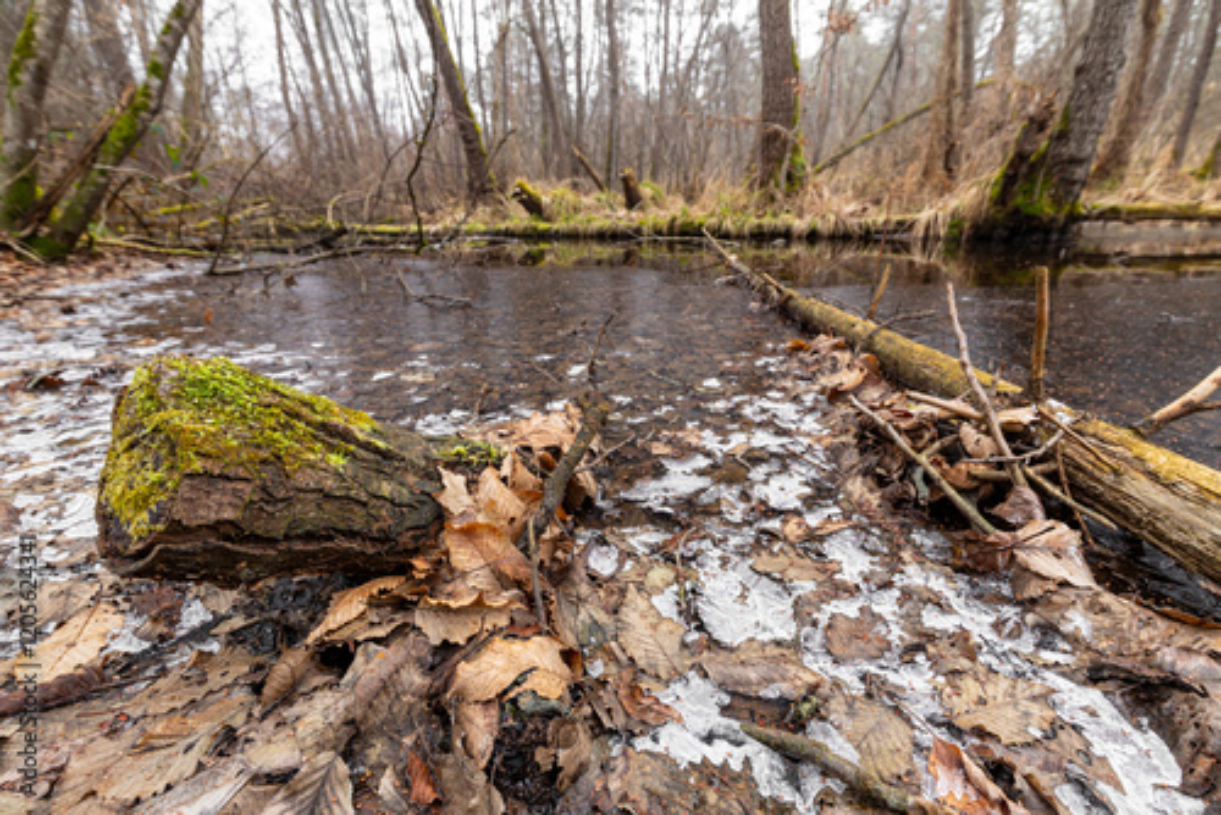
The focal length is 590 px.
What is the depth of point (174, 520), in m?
0.526
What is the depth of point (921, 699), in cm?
58.6
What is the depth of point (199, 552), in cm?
55.0
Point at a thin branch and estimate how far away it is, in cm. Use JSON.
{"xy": [980, 389], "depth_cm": 83.7}
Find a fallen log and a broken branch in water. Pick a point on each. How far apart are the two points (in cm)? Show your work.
Fallen log: at (255, 479), depth ≈ 57.5 cm
Broken branch in water: at (557, 491), depth ≈ 75.0 cm
Gap across the image ≈ 28.3 cm
Depth gap = 75.0 − 57.5 = 17.5 cm
Distance = √(gap across the image² + depth gap²) = √(28.3² + 17.5²) = 33.3 cm
